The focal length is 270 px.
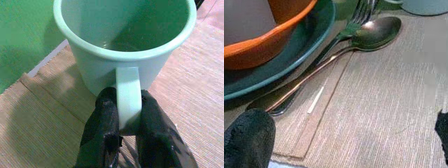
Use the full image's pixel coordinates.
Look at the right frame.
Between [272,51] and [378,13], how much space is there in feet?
0.447

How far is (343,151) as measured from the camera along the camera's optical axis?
0.200m

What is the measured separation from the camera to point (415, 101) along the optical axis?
225 millimetres

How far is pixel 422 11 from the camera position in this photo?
31.2 cm

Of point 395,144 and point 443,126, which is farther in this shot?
point 395,144

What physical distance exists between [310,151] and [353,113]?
0.154 ft

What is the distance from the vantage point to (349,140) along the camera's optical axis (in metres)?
0.207

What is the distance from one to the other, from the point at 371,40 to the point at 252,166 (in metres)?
0.240

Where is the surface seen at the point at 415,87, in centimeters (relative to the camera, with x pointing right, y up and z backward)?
(7.0, -0.3, -23.6)

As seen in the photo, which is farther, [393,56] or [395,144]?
[393,56]

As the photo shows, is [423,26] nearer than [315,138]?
No

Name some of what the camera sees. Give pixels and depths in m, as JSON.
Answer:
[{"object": "spoon", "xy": [375, 34], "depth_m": 0.302}, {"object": "fork", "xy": [355, 26], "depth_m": 0.319}, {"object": "grey mug", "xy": [233, 4], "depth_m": 0.264}]

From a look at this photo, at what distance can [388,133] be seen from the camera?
8.12 inches

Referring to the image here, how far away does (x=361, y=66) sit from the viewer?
0.268 meters

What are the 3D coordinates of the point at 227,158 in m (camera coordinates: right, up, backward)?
(-0.027, -0.019, -0.067)

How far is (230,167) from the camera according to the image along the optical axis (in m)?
0.066

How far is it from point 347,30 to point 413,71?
0.100m

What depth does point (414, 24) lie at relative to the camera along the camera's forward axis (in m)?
0.305
